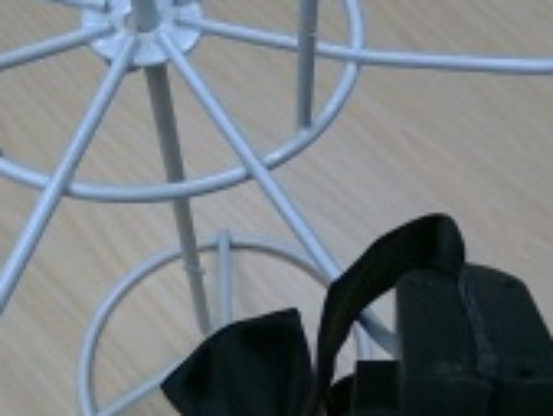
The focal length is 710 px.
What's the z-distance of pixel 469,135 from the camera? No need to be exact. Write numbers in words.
Forty-two centimetres
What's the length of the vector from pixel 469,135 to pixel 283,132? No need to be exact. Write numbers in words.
Eleven centimetres
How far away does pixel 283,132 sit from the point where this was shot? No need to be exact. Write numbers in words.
Forty-two centimetres
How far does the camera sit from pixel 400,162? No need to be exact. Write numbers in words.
Forty-one centimetres
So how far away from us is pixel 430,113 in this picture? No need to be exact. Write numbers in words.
Forty-three centimetres
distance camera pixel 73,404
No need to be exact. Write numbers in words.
Thirty-three centimetres
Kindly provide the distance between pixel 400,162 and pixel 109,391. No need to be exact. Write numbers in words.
Twenty centimetres
